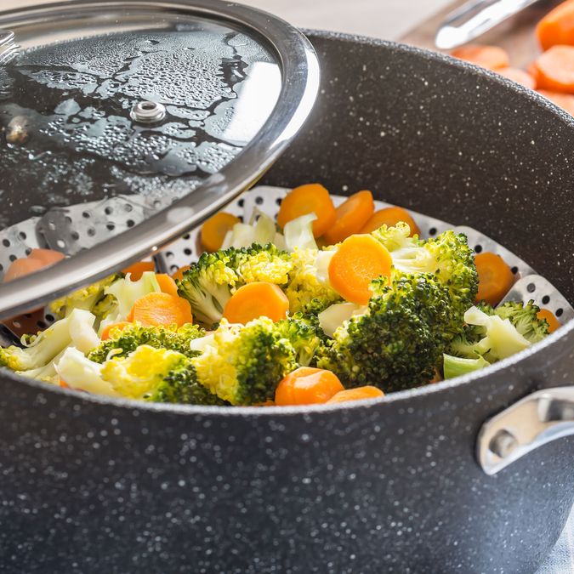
How much does the carrot slice at (307, 387) measure along its longest side?
Answer:
23 mm
I need the width of the chopped carrot piece at (358, 268).
Answer:
26 mm
i need the depth for the broccoli floret at (392, 335)
Answer:
583 mm
Estimate the real-world distance between the chopped carrot piece at (358, 268) and the carrot slice at (307, 387).
Answer:
72 mm
